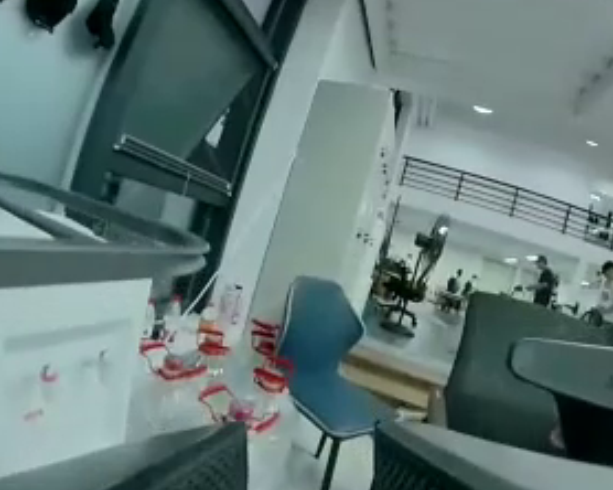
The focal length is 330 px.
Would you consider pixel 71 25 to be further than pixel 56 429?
Yes

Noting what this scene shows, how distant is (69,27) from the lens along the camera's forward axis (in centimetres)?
77.1

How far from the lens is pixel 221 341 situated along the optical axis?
1.150 metres

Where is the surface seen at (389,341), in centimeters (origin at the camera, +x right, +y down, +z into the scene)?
(75.9, 88.2, 292.8)

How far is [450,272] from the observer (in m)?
6.253

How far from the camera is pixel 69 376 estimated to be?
444 mm

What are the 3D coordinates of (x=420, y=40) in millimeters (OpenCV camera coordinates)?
(943, -1722, 2475)

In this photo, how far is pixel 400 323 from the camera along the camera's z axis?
3.762 metres

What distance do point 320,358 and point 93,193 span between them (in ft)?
3.331

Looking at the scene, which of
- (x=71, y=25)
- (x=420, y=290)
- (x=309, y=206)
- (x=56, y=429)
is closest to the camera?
(x=56, y=429)

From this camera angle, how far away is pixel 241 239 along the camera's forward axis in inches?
69.22

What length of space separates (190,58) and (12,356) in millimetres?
1304

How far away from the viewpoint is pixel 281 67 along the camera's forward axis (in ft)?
5.899

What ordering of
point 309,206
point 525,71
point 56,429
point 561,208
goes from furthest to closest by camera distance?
1. point 561,208
2. point 525,71
3. point 309,206
4. point 56,429

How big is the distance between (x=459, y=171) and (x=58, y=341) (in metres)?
7.403

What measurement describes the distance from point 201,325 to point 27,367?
1.087 m

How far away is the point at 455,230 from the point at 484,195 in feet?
3.385

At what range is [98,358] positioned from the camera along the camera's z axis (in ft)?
1.616

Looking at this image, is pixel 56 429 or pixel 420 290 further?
pixel 420 290

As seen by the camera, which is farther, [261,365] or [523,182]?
[523,182]

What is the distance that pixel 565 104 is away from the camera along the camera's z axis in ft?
7.761

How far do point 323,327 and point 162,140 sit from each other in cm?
99.8

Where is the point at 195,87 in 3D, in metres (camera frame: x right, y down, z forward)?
(-0.485, -0.689, 1.342)
